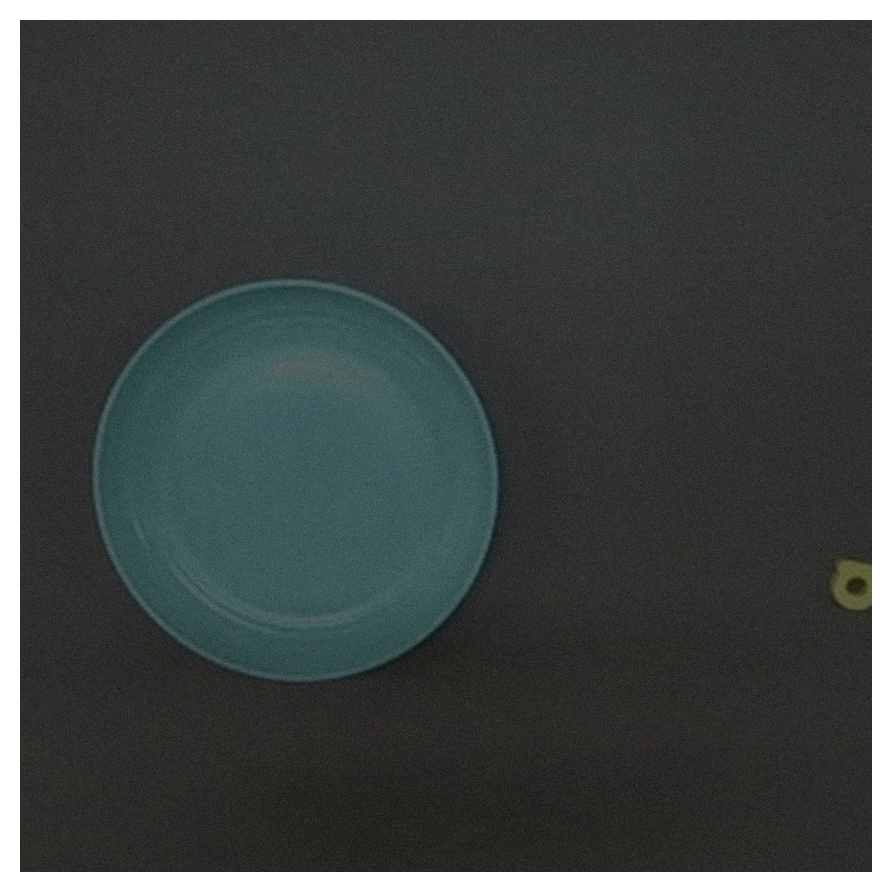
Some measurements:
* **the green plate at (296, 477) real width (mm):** 198
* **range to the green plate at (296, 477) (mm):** 592
